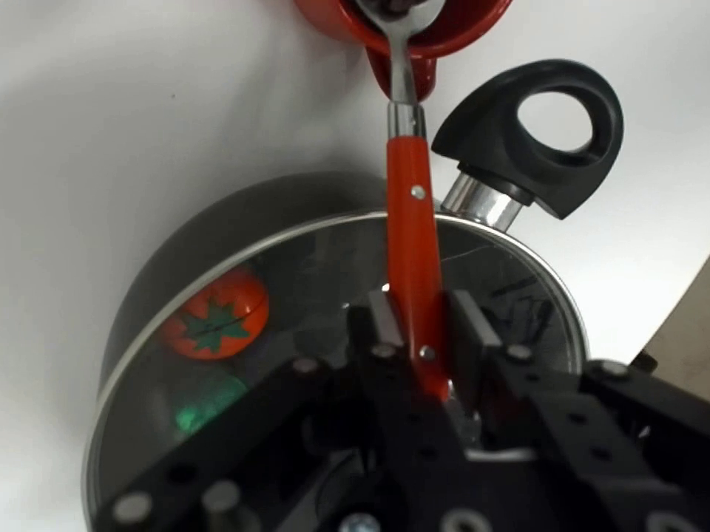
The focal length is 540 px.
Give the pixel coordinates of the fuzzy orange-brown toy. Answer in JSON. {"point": null}
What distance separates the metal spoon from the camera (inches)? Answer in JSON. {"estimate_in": 6.9}
